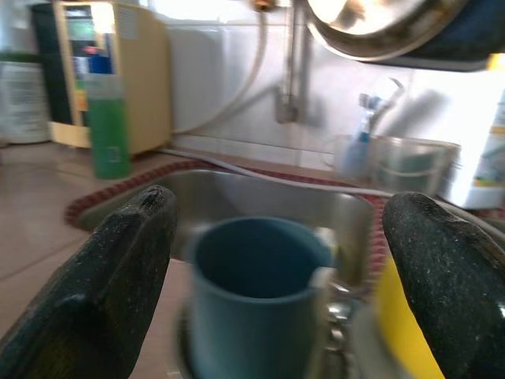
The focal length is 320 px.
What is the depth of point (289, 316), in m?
0.138
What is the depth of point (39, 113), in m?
0.711
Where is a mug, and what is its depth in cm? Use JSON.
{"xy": [253, 313], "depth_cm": 14.0}
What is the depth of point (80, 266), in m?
0.061
